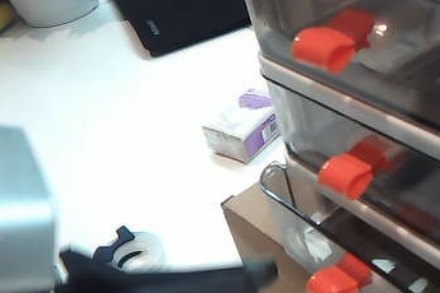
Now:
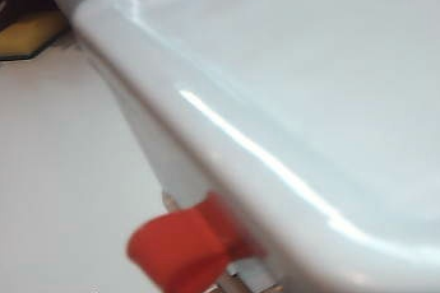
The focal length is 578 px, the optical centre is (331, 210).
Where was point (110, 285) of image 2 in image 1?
[131, 222]
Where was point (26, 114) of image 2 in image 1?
out of view
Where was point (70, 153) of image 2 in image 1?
[55, 125]
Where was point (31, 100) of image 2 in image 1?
out of view
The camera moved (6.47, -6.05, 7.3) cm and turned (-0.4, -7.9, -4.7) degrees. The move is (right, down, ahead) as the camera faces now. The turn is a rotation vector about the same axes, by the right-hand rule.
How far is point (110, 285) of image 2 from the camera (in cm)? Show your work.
Same point in image 1: (131, 222)
Lens distortion: small
Corrected for the turn = (131, 222) rotated by (0.4, 7.9, 4.7) degrees = (216, 205)
Disparity in x = 216 - 110 = 106 px
Pixels from centre = 216 - 331 = -115 px
Depth = (focal length * move right - pixels from centre * move ahead) / disparity = (578 * 6.47 - (-115) * 7.3) / 106 = (3739.66 - (-839.5)) / 106 = 4579.16 / 106 = 43.2 cm
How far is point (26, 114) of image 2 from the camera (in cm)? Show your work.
Same point in image 1: out of view, so can't triangulate
Depth by eye ~ 69.3 cm
